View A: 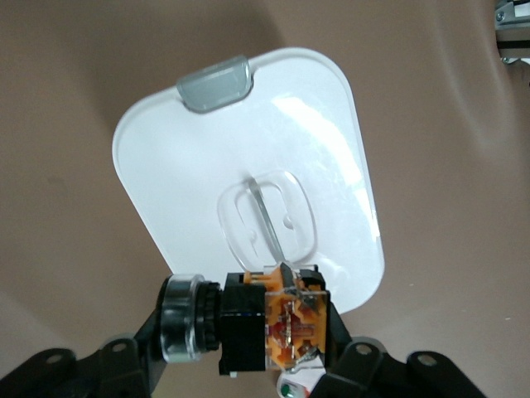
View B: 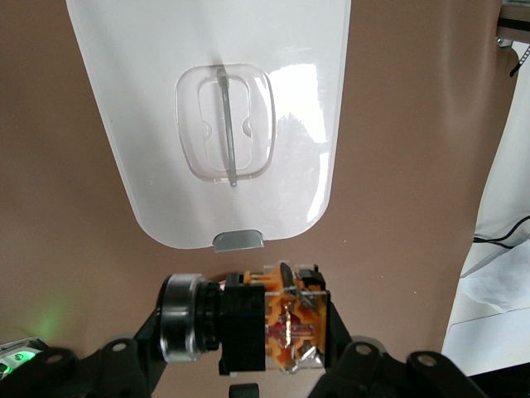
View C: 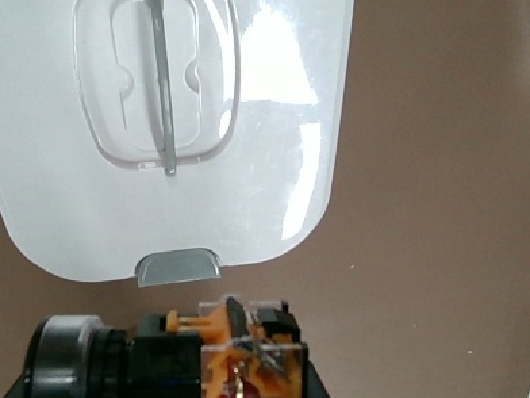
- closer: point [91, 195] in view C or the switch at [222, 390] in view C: switch at [222, 390] in view C
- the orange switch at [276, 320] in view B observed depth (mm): 122
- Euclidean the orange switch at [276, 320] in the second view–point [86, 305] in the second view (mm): 674
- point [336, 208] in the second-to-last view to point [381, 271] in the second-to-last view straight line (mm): 231
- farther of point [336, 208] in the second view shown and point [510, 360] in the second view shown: point [510, 360] in the second view shown
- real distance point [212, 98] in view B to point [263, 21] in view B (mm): 82
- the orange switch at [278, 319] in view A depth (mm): 122
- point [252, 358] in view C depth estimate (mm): 124
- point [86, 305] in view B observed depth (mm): 655
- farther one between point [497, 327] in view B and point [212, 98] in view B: point [497, 327] in view B
